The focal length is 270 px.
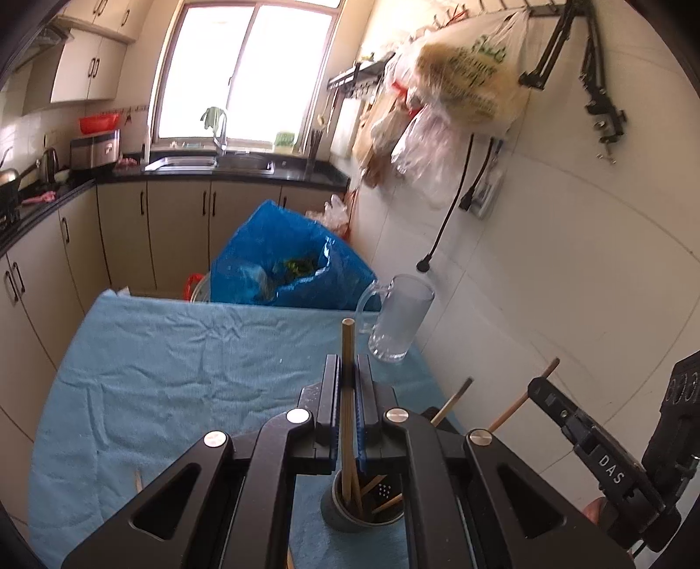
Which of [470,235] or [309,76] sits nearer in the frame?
[470,235]

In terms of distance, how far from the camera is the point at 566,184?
318 mm

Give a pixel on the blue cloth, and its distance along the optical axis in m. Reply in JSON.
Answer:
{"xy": [174, 358], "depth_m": 0.368}

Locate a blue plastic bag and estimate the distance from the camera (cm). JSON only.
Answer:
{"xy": [285, 262], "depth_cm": 79.8}

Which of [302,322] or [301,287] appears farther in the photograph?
[301,287]

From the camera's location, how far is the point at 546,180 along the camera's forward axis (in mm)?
357

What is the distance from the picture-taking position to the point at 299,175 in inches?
53.87

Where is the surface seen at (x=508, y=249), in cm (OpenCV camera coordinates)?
(31.9, -8.7, 46.1)

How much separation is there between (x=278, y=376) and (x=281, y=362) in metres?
0.03

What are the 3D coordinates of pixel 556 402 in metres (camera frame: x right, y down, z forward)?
(0.138, 0.072, 0.126)

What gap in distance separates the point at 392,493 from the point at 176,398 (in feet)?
1.04

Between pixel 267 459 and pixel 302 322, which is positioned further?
pixel 302 322

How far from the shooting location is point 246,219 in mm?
1306

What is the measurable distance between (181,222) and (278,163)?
73.9 cm

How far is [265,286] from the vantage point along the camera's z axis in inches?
29.16

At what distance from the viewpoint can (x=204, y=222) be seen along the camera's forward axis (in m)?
1.24

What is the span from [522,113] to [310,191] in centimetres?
110.4

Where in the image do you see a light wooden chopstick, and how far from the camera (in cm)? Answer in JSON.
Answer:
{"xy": [347, 350], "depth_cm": 11.8}

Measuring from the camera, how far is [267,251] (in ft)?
2.42

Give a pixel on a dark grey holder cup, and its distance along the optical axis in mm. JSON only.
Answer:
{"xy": [337, 516], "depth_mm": 204}

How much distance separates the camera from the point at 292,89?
1.44 meters

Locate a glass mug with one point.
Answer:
[400, 319]
